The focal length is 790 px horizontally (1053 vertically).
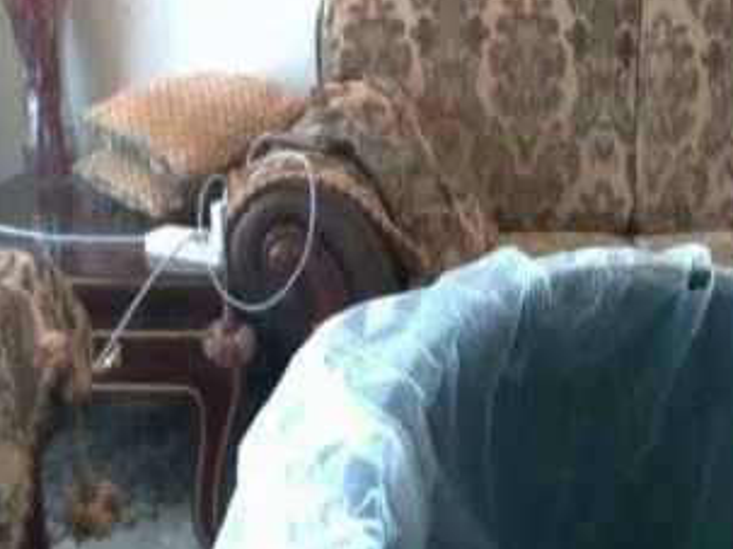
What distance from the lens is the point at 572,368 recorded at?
267mm

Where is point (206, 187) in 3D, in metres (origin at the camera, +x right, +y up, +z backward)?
(-0.362, 0.147, -1.753)

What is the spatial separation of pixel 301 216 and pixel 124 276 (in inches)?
16.51

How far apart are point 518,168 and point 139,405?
99.9cm

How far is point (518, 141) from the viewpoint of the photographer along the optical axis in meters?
1.938

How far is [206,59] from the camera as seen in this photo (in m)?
2.313

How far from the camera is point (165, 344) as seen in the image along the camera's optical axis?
5.183 feet

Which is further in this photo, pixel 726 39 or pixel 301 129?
pixel 726 39

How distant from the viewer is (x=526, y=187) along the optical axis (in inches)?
76.40

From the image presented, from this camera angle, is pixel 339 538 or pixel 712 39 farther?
pixel 712 39

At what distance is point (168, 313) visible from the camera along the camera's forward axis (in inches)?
61.73

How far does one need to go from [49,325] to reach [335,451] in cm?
91.5

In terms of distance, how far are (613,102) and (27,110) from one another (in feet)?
5.095

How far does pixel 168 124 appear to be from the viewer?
1838 millimetres

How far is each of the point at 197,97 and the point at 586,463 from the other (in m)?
1.780

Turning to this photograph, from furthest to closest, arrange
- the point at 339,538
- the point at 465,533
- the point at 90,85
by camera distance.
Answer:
the point at 90,85 > the point at 465,533 > the point at 339,538

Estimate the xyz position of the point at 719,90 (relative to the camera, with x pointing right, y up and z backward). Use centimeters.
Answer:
(82.6, 32.3, -192.3)

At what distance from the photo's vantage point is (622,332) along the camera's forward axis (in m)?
0.267

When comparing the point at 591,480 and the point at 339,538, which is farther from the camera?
the point at 591,480

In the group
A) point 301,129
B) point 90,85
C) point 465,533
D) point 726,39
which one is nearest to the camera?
point 465,533

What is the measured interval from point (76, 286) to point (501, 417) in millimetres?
1455

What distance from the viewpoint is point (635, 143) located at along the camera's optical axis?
194.5cm

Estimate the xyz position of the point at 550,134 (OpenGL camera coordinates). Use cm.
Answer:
(43.6, 25.2, -193.7)
